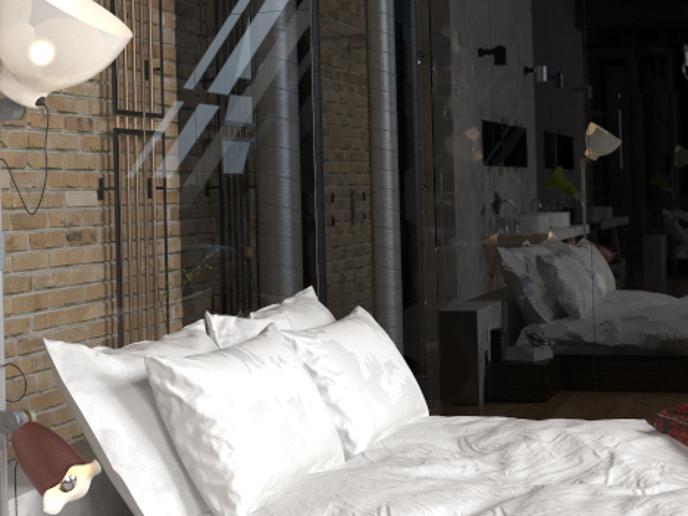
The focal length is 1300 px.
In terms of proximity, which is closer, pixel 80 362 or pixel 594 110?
pixel 80 362

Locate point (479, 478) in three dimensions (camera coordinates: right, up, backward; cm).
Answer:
(36, -57, -345)

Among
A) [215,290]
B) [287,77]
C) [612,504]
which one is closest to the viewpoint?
[612,504]

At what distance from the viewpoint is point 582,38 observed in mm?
5675

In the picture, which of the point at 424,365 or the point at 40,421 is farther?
the point at 424,365

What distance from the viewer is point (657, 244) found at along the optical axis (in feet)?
18.4

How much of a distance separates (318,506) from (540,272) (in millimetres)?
3001

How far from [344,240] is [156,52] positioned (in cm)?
233

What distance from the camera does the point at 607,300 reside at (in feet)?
18.7

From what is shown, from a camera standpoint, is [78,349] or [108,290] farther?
[108,290]

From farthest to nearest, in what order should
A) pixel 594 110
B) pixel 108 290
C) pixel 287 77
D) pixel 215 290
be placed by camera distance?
pixel 594 110 > pixel 287 77 > pixel 215 290 > pixel 108 290

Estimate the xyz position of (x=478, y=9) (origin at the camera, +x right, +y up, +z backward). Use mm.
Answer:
(608, 1122, -5819)

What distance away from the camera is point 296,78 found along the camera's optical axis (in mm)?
4984

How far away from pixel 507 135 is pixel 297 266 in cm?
136

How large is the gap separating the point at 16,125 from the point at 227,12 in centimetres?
134

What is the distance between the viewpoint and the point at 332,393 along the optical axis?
3.73m

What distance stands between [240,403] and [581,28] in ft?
10.5

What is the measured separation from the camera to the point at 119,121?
12.1 ft

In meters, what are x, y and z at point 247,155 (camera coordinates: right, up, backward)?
(-0.34, 0.36, -4.55)

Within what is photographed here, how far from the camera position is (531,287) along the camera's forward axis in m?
5.82

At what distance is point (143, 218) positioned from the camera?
3.83 m

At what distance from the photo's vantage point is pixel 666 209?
5.60 metres

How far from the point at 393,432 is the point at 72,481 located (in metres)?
1.58
